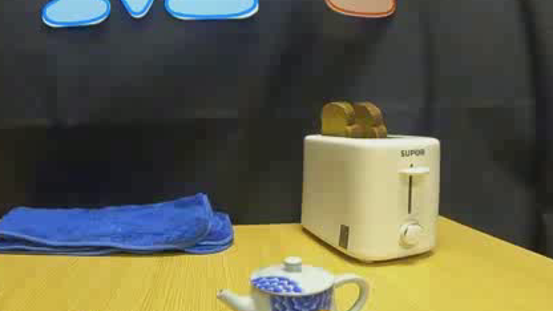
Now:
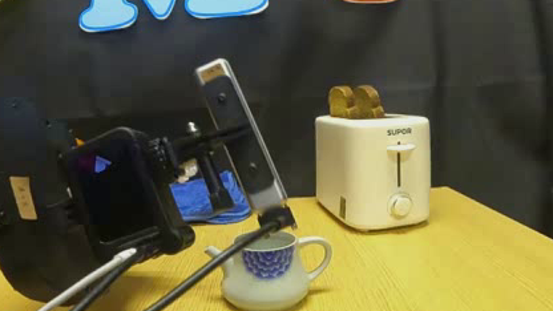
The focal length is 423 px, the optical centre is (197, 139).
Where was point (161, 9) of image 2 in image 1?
[138, 7]
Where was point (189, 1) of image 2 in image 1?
[170, 0]
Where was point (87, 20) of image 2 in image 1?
[51, 13]
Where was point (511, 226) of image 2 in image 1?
[520, 253]
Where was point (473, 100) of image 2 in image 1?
[465, 122]
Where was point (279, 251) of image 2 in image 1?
[319, 295]
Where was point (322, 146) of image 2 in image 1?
[313, 168]
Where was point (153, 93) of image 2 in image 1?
[121, 102]
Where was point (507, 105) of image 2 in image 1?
[497, 128]
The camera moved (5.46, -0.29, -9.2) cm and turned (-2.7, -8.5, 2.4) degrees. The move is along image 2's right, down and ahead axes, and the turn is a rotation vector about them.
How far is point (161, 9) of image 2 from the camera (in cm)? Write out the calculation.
Match in image 1: (138, 7)
Lens distortion: too large to triangulate
Estimated depth ≈ 73.8 cm
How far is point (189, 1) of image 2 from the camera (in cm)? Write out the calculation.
Match in image 1: (170, 0)
Lens distortion: too large to triangulate
Estimated depth ≈ 73.4 cm
